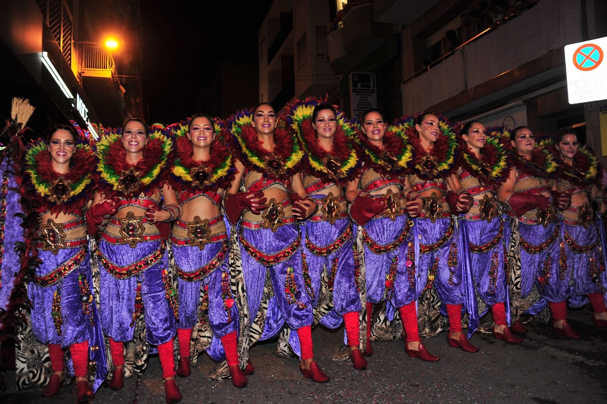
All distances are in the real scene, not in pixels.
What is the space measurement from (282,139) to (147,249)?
1.38 m

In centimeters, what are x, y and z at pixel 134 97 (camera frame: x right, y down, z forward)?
(-1353, -842, 3716)

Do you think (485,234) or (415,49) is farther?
(415,49)

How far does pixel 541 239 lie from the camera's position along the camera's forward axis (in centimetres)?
466

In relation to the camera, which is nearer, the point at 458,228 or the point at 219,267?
the point at 219,267

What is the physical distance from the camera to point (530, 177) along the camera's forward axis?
4.77 m

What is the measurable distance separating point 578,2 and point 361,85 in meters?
7.40

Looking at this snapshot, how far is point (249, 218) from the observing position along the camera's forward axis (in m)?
3.70

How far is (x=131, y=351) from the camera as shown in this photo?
3.82m

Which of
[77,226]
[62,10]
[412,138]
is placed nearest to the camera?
[77,226]

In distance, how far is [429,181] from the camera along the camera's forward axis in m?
4.22

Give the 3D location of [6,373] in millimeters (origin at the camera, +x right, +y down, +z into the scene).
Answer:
(-2484, 1436, 3875)

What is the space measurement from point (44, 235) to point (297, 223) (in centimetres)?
189

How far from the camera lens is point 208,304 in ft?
11.8

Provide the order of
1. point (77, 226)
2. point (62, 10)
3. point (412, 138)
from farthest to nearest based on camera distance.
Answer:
1. point (62, 10)
2. point (412, 138)
3. point (77, 226)

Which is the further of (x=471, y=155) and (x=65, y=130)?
(x=471, y=155)

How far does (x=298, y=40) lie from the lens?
20.8 meters

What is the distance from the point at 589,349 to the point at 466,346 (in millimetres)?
1108

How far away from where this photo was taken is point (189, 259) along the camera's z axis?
3.55 metres

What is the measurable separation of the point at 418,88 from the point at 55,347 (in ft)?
34.5

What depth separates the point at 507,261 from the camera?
4.71m

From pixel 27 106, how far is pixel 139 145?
0.84 meters

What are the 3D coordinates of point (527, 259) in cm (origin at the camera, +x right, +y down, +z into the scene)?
(226, 58, 467)
